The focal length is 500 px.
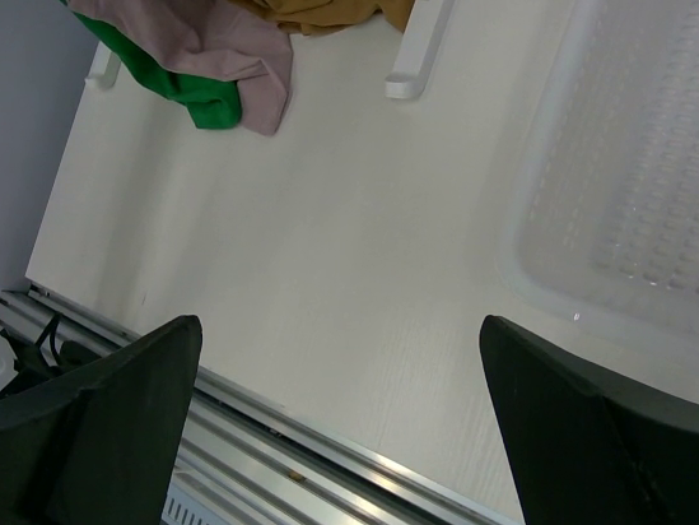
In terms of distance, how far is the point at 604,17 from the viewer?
37.3 cm

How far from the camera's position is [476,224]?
41.5 centimetres

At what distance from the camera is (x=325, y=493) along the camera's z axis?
446mm

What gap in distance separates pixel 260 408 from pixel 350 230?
0.199 metres

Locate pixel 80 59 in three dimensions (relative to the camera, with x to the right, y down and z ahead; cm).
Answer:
(-42.9, -32.4, 78.4)

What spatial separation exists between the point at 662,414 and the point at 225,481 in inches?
19.56

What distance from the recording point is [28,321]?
2.370 ft

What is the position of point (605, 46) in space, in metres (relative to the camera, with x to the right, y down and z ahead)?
(0.195, -0.165, 0.378)

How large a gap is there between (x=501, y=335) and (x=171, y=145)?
588 mm

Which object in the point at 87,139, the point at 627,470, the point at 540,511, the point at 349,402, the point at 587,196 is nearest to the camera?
the point at 627,470

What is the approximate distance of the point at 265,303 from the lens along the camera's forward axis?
511mm

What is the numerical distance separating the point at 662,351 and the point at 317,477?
296 mm

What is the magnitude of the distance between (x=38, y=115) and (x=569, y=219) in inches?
30.39

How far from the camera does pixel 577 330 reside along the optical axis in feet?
1.195

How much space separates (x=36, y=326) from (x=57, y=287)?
0.225 ft

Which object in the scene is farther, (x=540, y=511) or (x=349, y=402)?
(x=349, y=402)

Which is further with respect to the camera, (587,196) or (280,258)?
(280,258)

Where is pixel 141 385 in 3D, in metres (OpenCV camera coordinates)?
(-0.044, 0.026, 0.105)

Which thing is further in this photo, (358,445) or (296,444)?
(296,444)

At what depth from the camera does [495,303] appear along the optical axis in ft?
1.301

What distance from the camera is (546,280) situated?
0.381 meters

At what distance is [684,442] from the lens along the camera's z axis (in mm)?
61

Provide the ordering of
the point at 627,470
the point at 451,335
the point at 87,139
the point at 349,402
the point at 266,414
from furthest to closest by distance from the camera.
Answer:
the point at 87,139 > the point at 266,414 > the point at 349,402 > the point at 451,335 > the point at 627,470
